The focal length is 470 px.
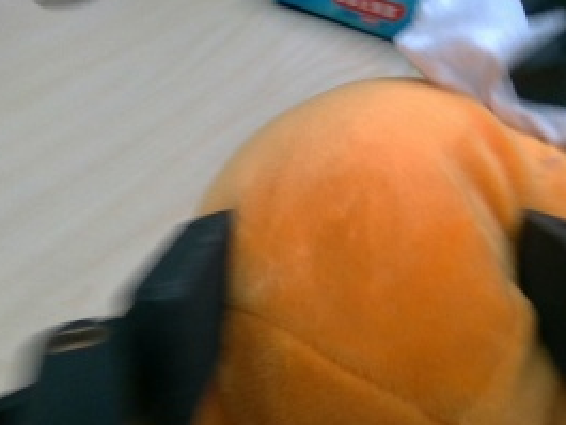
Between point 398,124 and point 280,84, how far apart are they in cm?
20.8

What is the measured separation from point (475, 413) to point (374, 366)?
0.062 feet

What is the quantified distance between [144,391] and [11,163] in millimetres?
226

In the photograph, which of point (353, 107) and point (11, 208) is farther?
point (11, 208)

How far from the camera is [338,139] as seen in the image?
9.3 cm

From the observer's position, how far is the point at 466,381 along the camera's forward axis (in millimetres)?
78

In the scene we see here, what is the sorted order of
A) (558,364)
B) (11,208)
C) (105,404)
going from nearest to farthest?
(105,404)
(558,364)
(11,208)

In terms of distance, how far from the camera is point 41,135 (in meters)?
0.270

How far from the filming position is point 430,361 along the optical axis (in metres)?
0.079

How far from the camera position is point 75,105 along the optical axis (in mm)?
287

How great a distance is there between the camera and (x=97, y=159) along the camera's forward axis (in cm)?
25.2

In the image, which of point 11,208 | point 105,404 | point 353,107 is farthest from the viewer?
point 11,208

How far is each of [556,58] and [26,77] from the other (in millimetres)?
316

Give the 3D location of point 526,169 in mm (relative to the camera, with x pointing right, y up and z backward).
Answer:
(48, 8, -87)

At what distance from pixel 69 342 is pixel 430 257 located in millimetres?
59

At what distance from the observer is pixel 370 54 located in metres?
0.306

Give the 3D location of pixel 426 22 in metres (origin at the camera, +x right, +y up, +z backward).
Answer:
(0.035, 0.047, -0.110)

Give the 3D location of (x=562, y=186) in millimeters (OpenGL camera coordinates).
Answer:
(56, 5, -87)

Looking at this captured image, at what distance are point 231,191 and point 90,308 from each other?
0.116 meters

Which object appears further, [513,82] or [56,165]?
[56,165]

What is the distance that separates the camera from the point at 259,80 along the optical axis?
0.293m

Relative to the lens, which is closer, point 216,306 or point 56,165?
point 216,306

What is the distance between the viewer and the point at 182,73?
0.305m
